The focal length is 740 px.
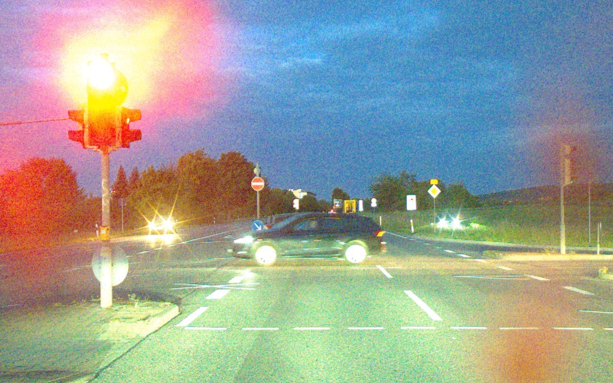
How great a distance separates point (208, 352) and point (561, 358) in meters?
3.77

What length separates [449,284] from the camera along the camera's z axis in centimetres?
1588

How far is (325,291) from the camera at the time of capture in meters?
14.4

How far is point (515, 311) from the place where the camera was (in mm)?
11457

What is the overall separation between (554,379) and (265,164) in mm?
28842

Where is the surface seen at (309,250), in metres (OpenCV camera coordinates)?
(0.08, 1.63, 21.44)

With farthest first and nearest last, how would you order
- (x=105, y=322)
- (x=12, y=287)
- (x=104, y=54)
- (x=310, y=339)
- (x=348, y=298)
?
(x=12, y=287)
(x=348, y=298)
(x=104, y=54)
(x=105, y=322)
(x=310, y=339)

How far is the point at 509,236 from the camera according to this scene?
3655cm

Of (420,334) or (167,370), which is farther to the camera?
(420,334)

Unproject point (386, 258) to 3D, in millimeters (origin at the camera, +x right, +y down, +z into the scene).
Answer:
(2662, 2125, 24684)

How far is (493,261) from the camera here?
23.5 meters

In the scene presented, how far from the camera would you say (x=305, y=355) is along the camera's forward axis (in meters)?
7.85

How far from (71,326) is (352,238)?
12951 mm

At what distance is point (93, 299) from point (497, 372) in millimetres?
8380

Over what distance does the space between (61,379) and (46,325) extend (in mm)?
3234

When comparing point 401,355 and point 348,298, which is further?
point 348,298

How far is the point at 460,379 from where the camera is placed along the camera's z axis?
6.67m

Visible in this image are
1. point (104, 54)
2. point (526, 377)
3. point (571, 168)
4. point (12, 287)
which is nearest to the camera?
point (526, 377)

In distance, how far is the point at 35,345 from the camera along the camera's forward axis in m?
8.49

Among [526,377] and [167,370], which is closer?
[526,377]

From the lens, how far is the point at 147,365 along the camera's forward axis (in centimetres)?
743

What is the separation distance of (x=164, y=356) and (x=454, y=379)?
309cm

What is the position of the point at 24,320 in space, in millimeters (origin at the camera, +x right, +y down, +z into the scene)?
(-3660, 1603, 9762)
